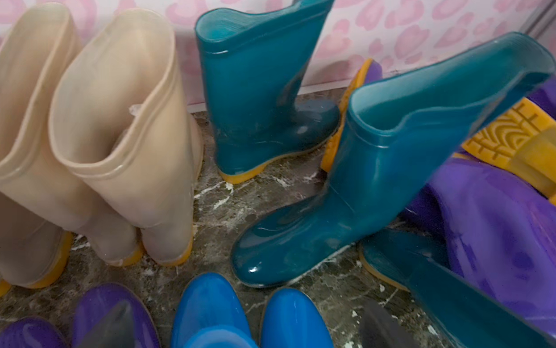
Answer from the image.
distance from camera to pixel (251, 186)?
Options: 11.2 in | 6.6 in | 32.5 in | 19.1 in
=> 19.1 in
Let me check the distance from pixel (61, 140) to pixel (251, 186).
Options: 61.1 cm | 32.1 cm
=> 32.1 cm
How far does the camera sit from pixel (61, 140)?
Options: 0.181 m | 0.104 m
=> 0.181 m
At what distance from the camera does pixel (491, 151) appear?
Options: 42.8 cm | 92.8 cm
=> 42.8 cm
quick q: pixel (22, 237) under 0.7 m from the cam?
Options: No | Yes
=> Yes
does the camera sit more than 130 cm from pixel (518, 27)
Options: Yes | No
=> No
